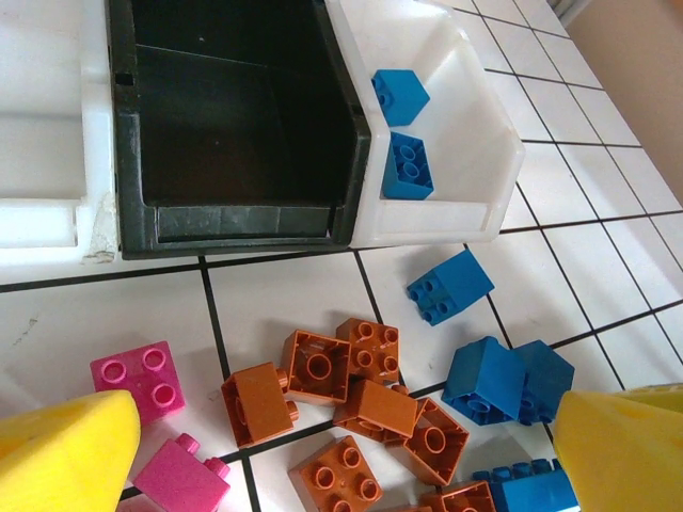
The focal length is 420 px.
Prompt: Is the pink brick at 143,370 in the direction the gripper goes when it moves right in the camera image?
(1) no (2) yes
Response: (1)

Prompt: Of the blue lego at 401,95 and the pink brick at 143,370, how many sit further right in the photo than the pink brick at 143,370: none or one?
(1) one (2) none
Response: (1)

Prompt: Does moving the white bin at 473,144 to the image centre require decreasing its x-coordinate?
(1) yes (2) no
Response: (1)

